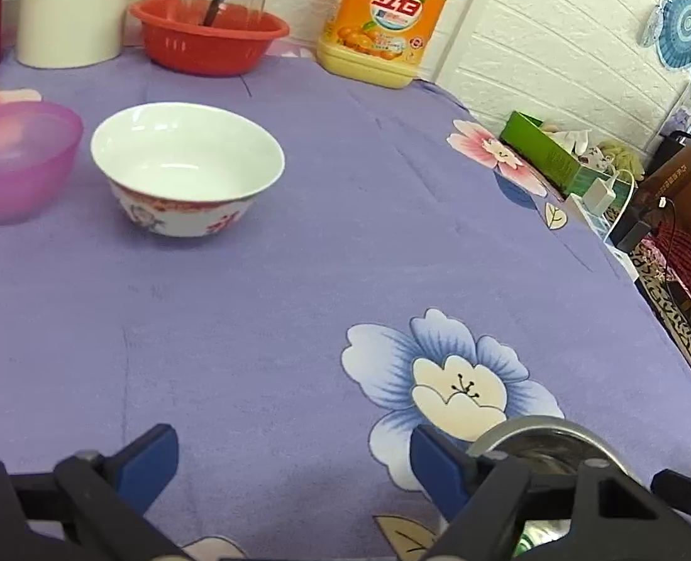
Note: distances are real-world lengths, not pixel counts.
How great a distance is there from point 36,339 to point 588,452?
0.273 meters

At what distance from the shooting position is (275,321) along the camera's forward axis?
0.248 metres

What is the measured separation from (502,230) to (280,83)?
0.297 m

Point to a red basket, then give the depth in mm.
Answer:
(209, 36), 414 mm

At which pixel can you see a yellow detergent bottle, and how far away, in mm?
(388, 8), 540 mm

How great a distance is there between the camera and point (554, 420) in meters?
0.201

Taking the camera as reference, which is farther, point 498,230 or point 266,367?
point 498,230

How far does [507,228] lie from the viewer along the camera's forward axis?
16.78 inches

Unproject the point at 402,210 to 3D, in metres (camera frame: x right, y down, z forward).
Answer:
(0.047, -0.057, 0.378)

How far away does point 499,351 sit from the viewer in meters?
0.295

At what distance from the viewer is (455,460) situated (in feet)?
0.352

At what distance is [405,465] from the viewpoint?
8.32 inches

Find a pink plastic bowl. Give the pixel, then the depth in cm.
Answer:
[7, 159], 26.1 cm

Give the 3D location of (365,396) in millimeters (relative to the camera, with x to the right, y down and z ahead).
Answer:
(11, 58, 234)

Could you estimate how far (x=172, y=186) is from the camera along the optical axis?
0.921 feet

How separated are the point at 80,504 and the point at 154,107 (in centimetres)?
26.6

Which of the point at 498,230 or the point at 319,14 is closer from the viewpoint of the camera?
the point at 498,230

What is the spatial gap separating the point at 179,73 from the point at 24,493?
482 mm

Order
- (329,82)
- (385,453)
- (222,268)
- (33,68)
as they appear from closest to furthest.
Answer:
(385,453)
(222,268)
(33,68)
(329,82)

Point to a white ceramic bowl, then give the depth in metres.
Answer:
(188,171), 0.291 metres

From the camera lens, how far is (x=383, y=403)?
234mm
